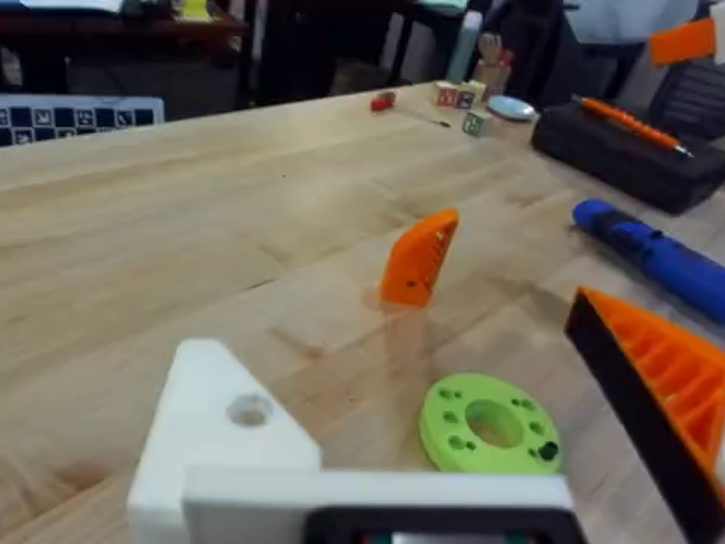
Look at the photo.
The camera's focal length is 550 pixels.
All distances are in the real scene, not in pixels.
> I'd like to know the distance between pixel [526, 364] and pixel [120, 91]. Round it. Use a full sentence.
A string stretched from pixel [526, 364] to pixel [120, 91] would measure 310 centimeters.
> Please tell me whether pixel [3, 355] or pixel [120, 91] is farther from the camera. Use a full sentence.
For pixel [3, 355] versus pixel [120, 91], the deeper object is pixel [120, 91].
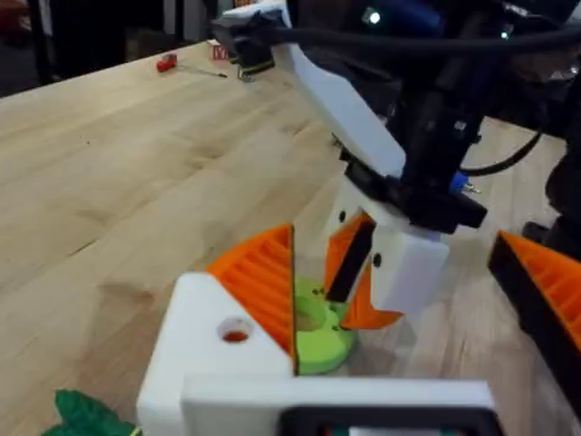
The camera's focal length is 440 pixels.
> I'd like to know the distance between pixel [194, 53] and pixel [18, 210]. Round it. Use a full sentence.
A string stretched from pixel [194, 53] to pixel [18, 210] would measure 58 centimeters.
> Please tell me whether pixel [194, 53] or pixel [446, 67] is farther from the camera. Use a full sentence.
For pixel [194, 53] versus pixel [446, 67], the deeper object is pixel [194, 53].
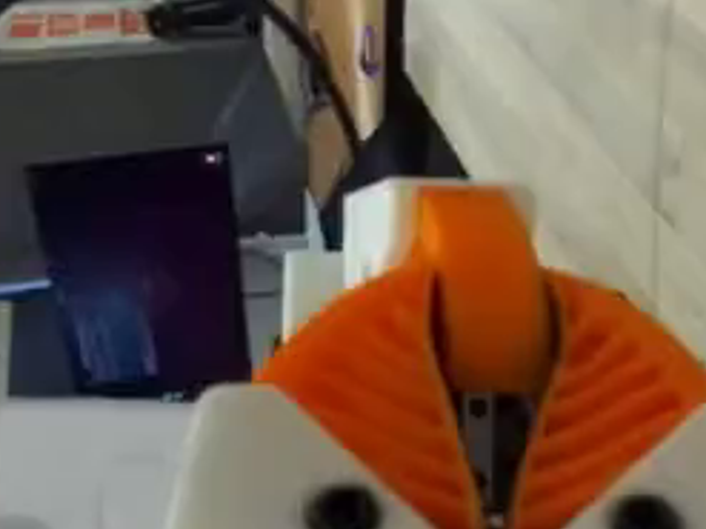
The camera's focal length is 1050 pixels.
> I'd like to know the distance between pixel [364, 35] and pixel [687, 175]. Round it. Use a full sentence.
A string stretched from pixel [364, 35] to pixel [687, 175] would measure 109 centimeters.
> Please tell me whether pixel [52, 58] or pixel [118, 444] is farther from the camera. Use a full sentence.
For pixel [52, 58] versus pixel [118, 444], the deeper object is pixel [52, 58].
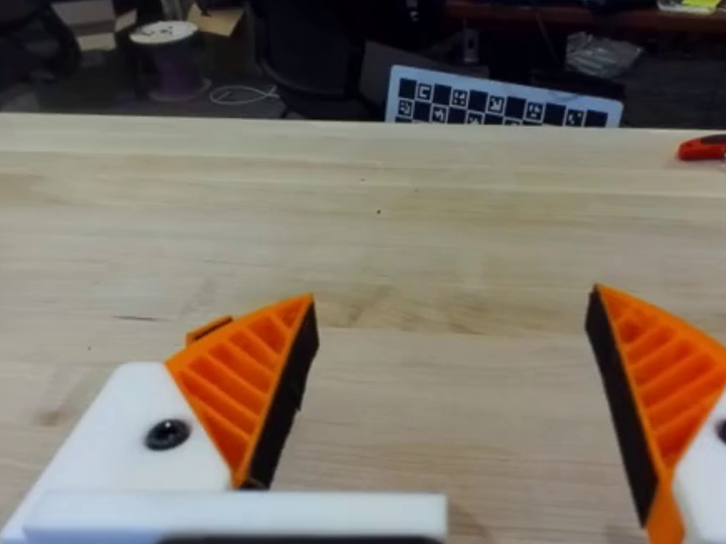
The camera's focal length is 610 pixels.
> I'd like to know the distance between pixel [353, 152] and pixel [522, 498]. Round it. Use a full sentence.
A string stretched from pixel [353, 152] to pixel [522, 498] would measure 39 centimeters.
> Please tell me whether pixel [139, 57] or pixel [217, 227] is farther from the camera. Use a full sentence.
For pixel [139, 57] versus pixel [217, 227], the deeper object is pixel [139, 57].
